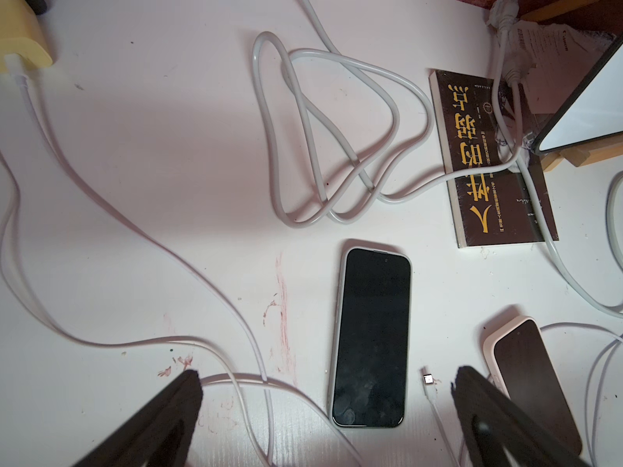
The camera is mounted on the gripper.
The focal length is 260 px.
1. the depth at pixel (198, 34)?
26.8 cm.
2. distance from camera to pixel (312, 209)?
26.1 cm.
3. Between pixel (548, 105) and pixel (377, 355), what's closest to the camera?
Pixel (377, 355).
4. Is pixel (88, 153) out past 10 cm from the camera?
Yes.
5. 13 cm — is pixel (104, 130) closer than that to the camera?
No.
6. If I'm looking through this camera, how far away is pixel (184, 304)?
22.2 cm.
